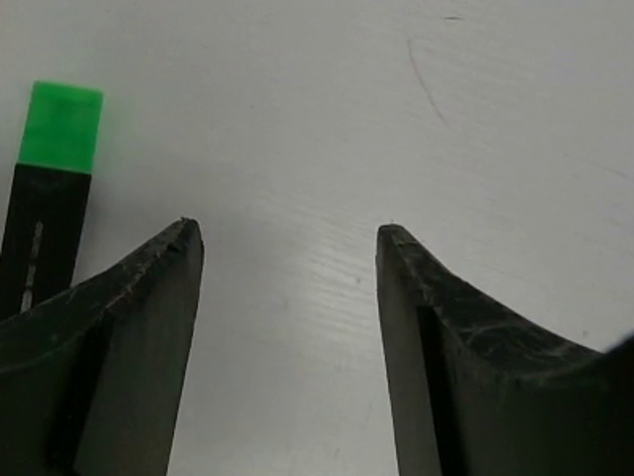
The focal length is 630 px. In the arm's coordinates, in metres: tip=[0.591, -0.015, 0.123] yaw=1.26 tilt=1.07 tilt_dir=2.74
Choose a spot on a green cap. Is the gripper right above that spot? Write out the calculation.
Green cap: at (59, 133)
Going straight down, the gripper lands at: (252, 255)
Error right in the picture ≈ -0.074 m
Error up in the picture ≈ 0.044 m
Picture right, in the arm's axes = (cos(yaw), sin(yaw)) = (cos(1.26), sin(1.26)) = (0.306, 0.952)
Picture up, in the arm's axes = (-sin(yaw), cos(yaw)) = (-0.952, 0.306)
Move = error right · picture right + error up · picture up = -0.074 · (0.306, 0.952) + 0.044 · (-0.952, 0.306) = (-0.065, -0.057) m
Goal = tip + move = (0.591, -0.015) + (-0.065, -0.057) = (0.526, -0.072) m
Distance to move = √((-0.065)² + (-0.057)²) = 0.086 m
Lined up (within 0.02 m)? 0.086 ≥ 0.02, so no
